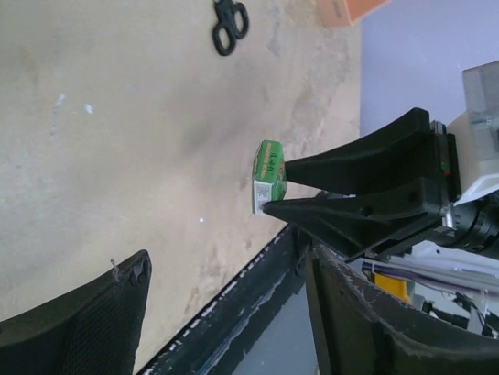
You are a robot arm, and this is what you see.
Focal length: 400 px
Is the gripper's aim off the small green box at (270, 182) by no more than 4 cm?
Nope

How far does the camera sit from the small green box, in cm?
It's 27.5 cm away.

